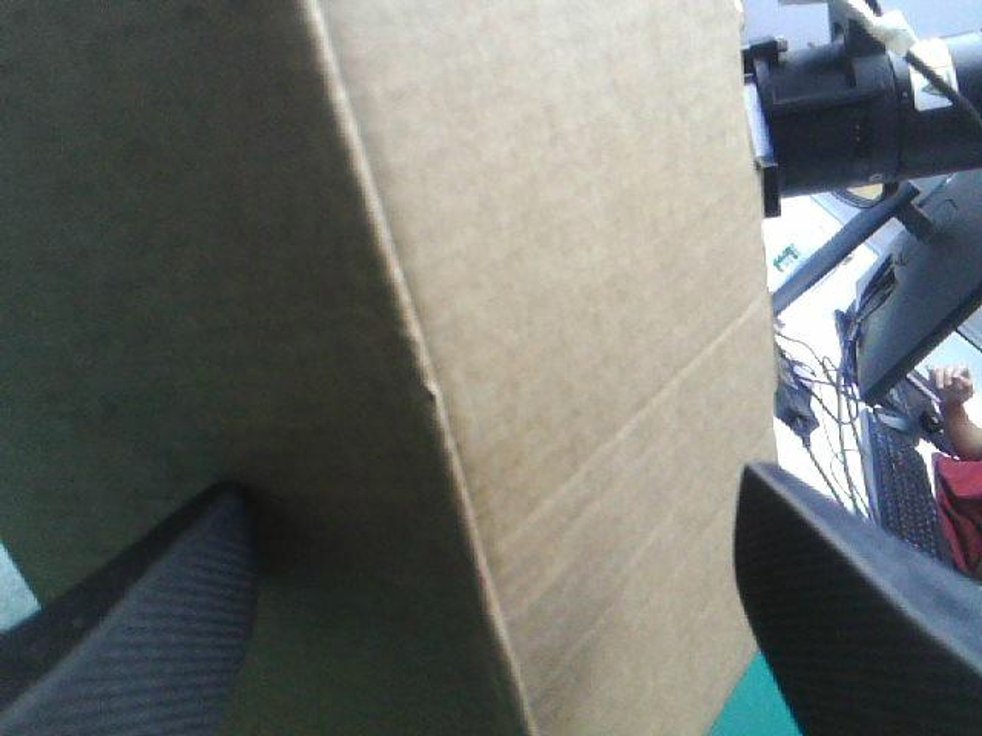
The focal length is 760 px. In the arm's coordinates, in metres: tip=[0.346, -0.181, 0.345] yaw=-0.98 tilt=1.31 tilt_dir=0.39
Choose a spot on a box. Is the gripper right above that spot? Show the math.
Box: pixel (539, 307)
Spot straight below the gripper: (494, 529)
Offset right in the picture ~ -0.009 m (as if seen from straight overhead; perspective puts the point's pixel right of the landing spot)
Offset up in the picture ~ 0.024 m
Picture right, in the arm's axes = (cos(yaw), sin(yaw)) = (cos(-0.98), sin(-0.98)) = (0.557, -0.830)
Picture up, in the arm's axes = (-sin(yaw), cos(yaw)) = (0.830, 0.557)
Move = offset right * picture right + offset up * picture up = -0.009 * (0.557, -0.830) + 0.024 * (0.830, 0.557) = (0.015, 0.021) m
New position = tip + move = (0.346, -0.181) + (0.015, 0.021) = (0.361, -0.160) m
Distance to move = sqrt(0.015**2 + 0.021**2) = 0.026 m
Lined up (within 0.02 m)? 0.026 >= 0.02, so no
